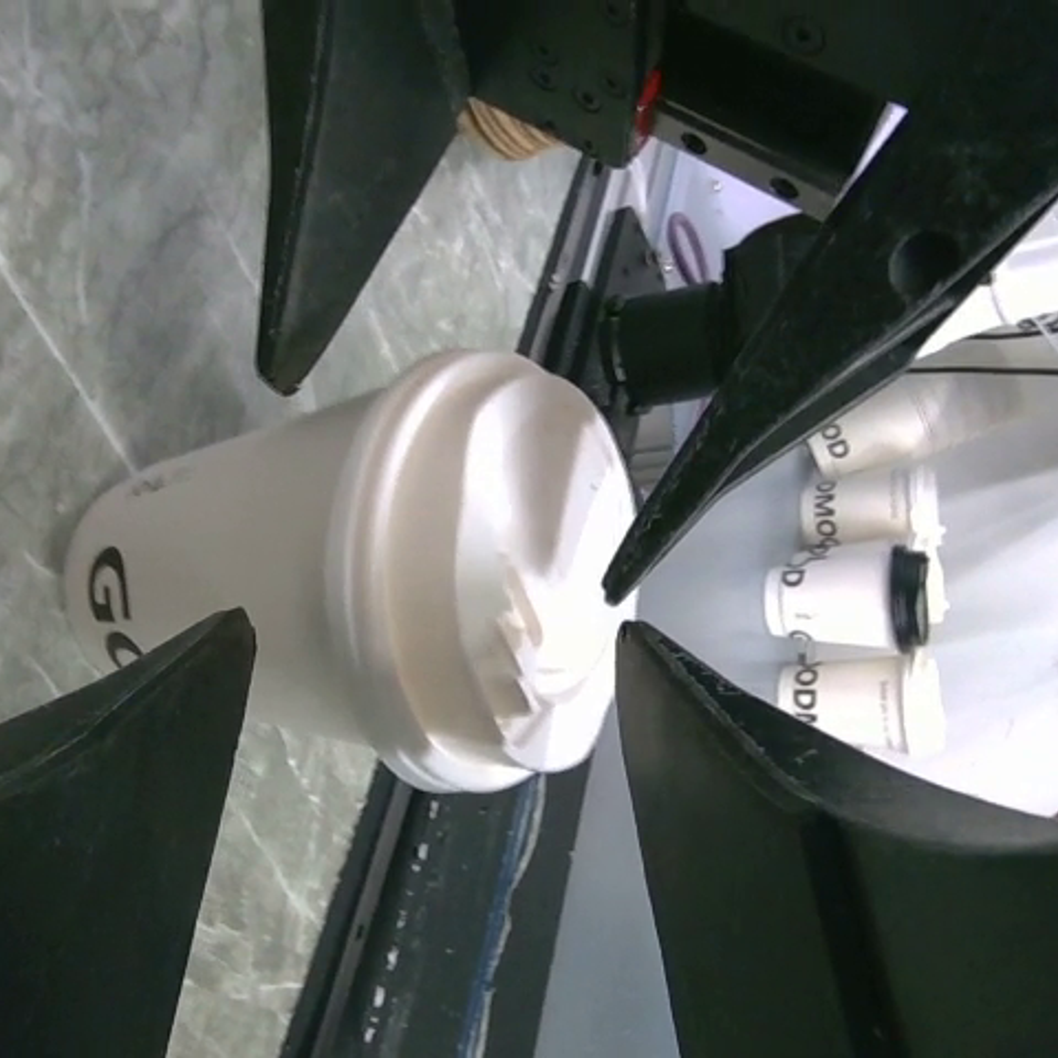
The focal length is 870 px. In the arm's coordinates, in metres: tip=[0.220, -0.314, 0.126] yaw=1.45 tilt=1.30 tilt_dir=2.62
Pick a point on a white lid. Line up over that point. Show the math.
White lid: pixel (483, 505)
Spot straight below the gripper: (430, 637)
Offset right in the image ≈ 0.003 m
Offset up in the image ≈ 0.023 m
Image right, in the arm's axes = (cos(yaw), sin(yaw)) = (cos(1.45), sin(1.45)) = (0.121, 0.993)
Image up, in the arm's axes = (-sin(yaw), cos(yaw)) = (-0.993, 0.121)
Move = offset right × image right + offset up × image up = 0.003 × (0.121, 0.993) + 0.023 × (-0.993, 0.121) = (-0.022, 0.006) m
New position = tip + move = (0.220, -0.314) + (-0.022, 0.006) = (0.198, -0.308) m
Length of the move = √((-0.022)² + 0.006²) = 0.023 m
Already lined up (within 0.02 m)? 0.023 ≥ 0.02, so no
